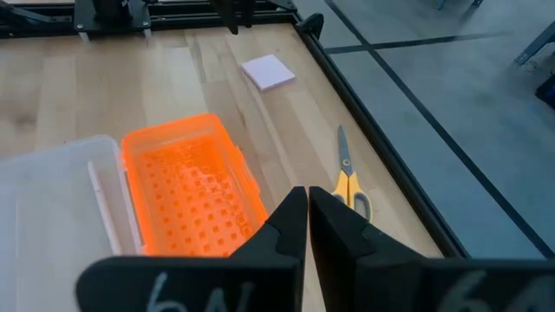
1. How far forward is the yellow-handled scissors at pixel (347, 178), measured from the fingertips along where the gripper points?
28.9 centimeters
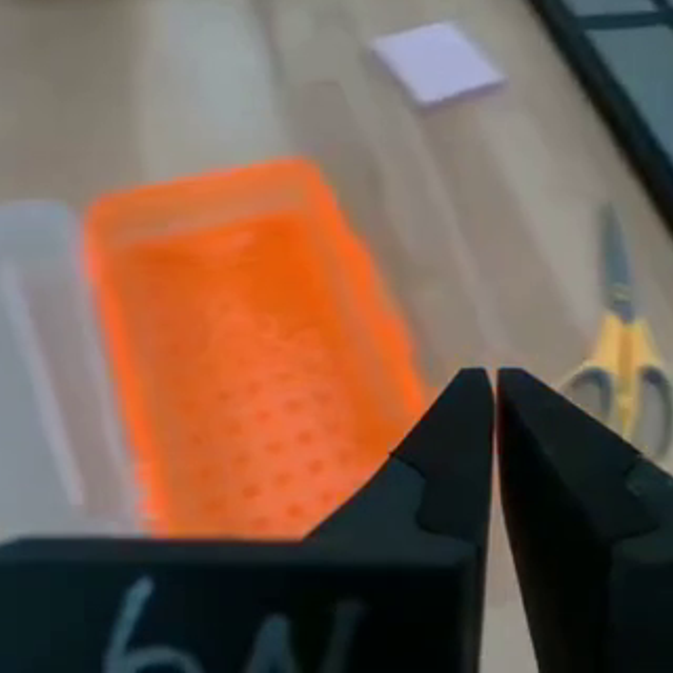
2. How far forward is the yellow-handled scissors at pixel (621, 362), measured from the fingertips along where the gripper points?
27.2 centimeters
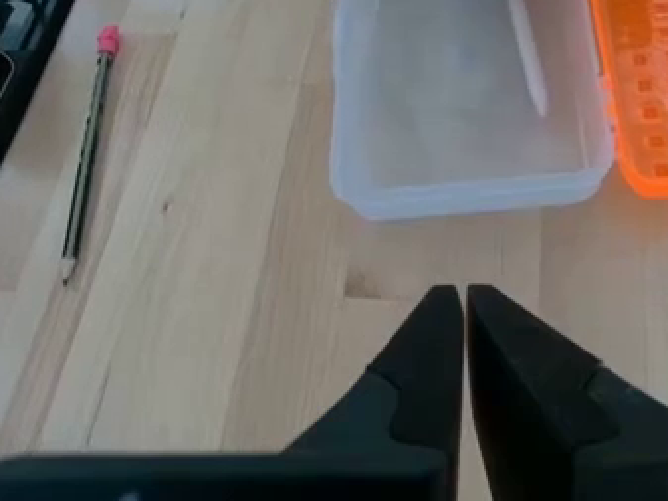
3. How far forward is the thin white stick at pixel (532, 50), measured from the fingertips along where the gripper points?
26.6 centimeters
